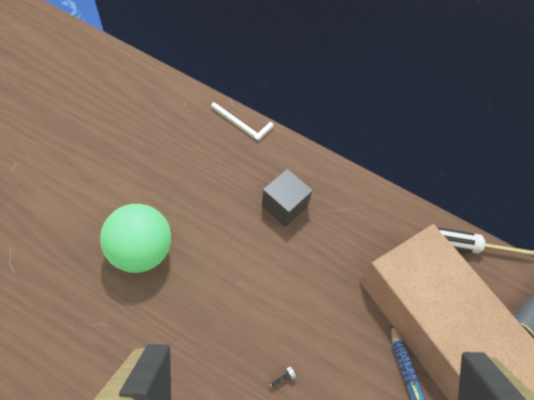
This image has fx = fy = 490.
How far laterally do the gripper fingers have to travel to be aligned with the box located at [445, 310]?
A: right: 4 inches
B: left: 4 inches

A: right: 4 inches

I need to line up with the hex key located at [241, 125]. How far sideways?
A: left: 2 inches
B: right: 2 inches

A: left: 2 inches

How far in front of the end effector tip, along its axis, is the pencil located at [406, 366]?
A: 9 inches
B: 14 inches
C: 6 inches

A: 9 inches

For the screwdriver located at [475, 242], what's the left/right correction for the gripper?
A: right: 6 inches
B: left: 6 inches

A: right: 6 inches

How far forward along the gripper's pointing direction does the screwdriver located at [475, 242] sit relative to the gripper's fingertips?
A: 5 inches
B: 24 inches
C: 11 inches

C: 11 inches

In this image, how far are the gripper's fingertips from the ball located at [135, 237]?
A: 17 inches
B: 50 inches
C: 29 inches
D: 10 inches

D: 10 inches

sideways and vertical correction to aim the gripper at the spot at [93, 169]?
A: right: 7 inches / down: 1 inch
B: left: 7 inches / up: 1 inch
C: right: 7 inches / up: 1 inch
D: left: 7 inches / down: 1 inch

B: left: 7 inches / up: 1 inch

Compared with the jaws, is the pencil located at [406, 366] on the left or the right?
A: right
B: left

A: right

